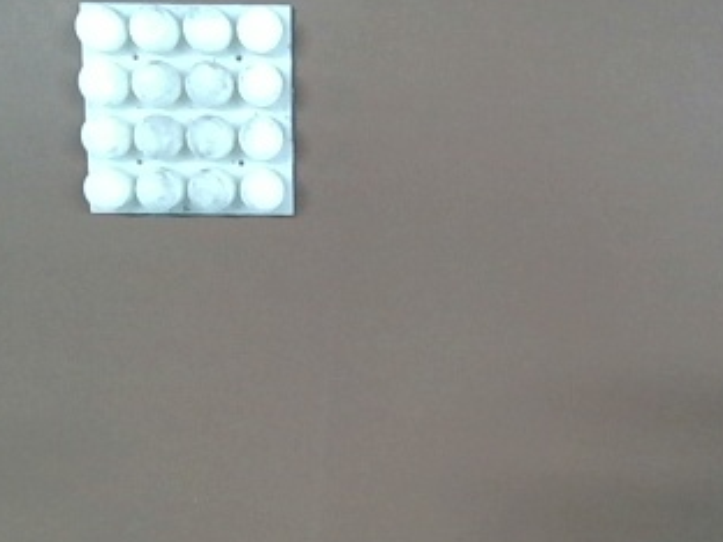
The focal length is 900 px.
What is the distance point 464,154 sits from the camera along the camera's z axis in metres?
0.562

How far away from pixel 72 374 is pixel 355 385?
18.6cm

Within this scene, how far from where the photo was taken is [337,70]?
0.562m

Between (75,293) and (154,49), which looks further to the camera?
(75,293)

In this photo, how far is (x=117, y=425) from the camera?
1.976 ft

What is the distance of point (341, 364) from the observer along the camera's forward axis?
0.586m

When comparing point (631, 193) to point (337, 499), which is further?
point (337, 499)

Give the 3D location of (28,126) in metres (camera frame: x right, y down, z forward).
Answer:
(-0.207, -0.090, 0.579)

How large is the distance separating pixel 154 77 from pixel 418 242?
0.189 metres

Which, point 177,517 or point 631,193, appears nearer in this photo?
point 631,193

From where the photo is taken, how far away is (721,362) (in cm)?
56.8

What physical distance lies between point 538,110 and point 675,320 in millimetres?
162

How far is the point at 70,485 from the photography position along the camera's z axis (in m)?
0.610

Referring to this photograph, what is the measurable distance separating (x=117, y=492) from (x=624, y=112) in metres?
0.415

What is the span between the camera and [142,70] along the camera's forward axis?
55.2 cm

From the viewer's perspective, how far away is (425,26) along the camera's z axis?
21.79 inches

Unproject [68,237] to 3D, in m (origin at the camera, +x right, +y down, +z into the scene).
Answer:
(-0.186, -0.021, 0.587)

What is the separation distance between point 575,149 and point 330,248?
0.547 feet

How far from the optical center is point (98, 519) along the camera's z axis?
24.11 inches

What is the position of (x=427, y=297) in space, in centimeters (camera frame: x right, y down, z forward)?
(4.3, 1.8, 57.6)

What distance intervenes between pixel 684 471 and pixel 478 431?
141mm
